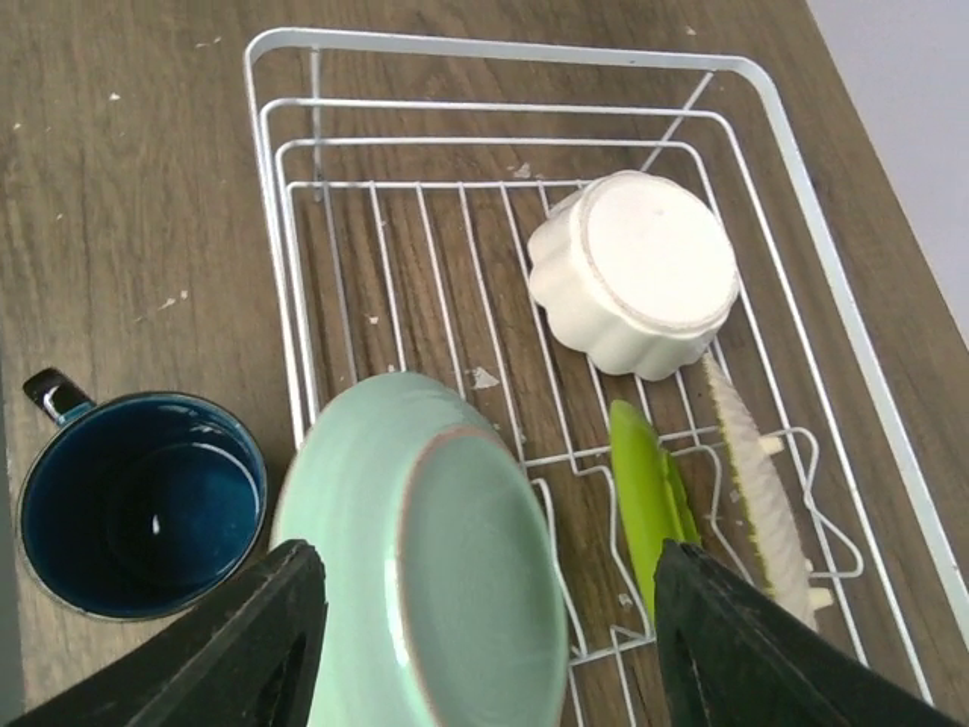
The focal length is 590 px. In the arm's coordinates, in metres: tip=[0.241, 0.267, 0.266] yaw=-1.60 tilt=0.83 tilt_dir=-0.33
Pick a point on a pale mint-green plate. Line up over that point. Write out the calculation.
Pale mint-green plate: pixel (418, 511)
Spot straight below the gripper: (389, 575)
Offset right in the picture ~ 0.011 m
Offset up in the picture ~ 0.022 m
Picture right, in the arm's axes = (cos(yaw), sin(yaw)) = (cos(-1.60), sin(-1.60)) = (-0.029, -1.000)
Picture up, in the arm's axes = (-sin(yaw), cos(yaw)) = (1.000, -0.029)
Move = offset right * picture right + offset up * picture up = 0.011 * (-0.029, -1.000) + 0.022 * (1.000, -0.029) = (0.022, -0.012) m
Goal = tip + move = (0.241, 0.267) + (0.022, -0.012) = (0.263, 0.255) m
Distance to move = sqrt(0.022**2 + (-0.012)**2) = 0.025 m
Lined up before the move (within 0.02 m)? 0.025 >= 0.02, so no
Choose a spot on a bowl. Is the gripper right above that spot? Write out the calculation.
Bowl: pixel (633, 279)
Spot straight below the gripper: (389, 575)
Offset right in the picture ~ 0.145 m
Offset up in the picture ~ 0.166 m
Picture right, in the arm's axes = (cos(yaw), sin(yaw)) = (cos(-1.60), sin(-1.60)) = (-0.029, -1.000)
Picture up, in the arm's axes = (-sin(yaw), cos(yaw)) = (1.000, -0.029)
Move = offset right * picture right + offset up * picture up = 0.145 * (-0.029, -1.000) + 0.166 * (1.000, -0.029) = (0.162, -0.150) m
Goal = tip + move = (0.241, 0.267) + (0.162, -0.150) = (0.403, 0.117) m
Distance to move = sqrt(0.162**2 + (-0.150)**2) = 0.221 m
Lined up (within 0.02 m)? 0.221 >= 0.02, so no
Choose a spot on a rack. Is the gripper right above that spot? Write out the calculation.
Rack: pixel (429, 223)
Spot straight below the gripper: (389, 575)
Offset right in the picture ~ 0.034 m
Offset up in the picture ~ 0.224 m
Picture right, in the arm's axes = (cos(yaw), sin(yaw)) = (cos(-1.60), sin(-1.60)) = (-0.029, -1.000)
Picture up, in the arm's axes = (-sin(yaw), cos(yaw)) = (1.000, -0.029)
Move = offset right * picture right + offset up * picture up = 0.034 * (-0.029, -1.000) + 0.224 * (1.000, -0.029) = (0.223, -0.040) m
Goal = tip + move = (0.241, 0.267) + (0.223, -0.040) = (0.464, 0.227) m
Distance to move = sqrt(0.223**2 + (-0.040)**2) = 0.227 m
Lined up (within 0.02 m)? 0.227 >= 0.02, so no
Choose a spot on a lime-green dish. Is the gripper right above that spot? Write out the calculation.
Lime-green dish: pixel (654, 508)
Spot straight below the gripper: (389, 575)
Offset right in the picture ~ 0.117 m
Offset up in the picture ~ 0.028 m
Picture right, in the arm's axes = (cos(yaw), sin(yaw)) = (cos(-1.60), sin(-1.60)) = (-0.029, -1.000)
Picture up, in the arm's axes = (-sin(yaw), cos(yaw)) = (1.000, -0.029)
Move = offset right * picture right + offset up * picture up = 0.117 * (-0.029, -1.000) + 0.028 * (1.000, -0.029) = (0.025, -0.118) m
Goal = tip + move = (0.241, 0.267) + (0.025, -0.118) = (0.266, 0.149) m
Distance to move = sqrt(0.025**2 + (-0.118)**2) = 0.121 m
Lined up (within 0.02 m)? 0.121 >= 0.02, so no
